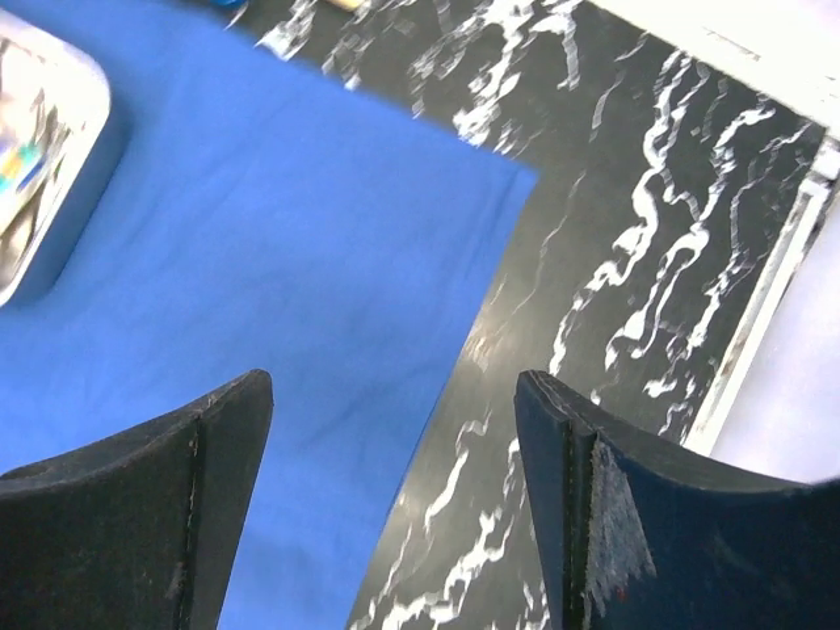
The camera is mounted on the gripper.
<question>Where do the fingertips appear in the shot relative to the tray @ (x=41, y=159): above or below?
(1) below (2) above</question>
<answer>(1) below</answer>
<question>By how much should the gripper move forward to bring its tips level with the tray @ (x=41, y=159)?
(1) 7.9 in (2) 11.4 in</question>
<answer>(1) 7.9 in</answer>
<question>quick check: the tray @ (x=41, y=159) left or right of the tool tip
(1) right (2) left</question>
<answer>(2) left</answer>
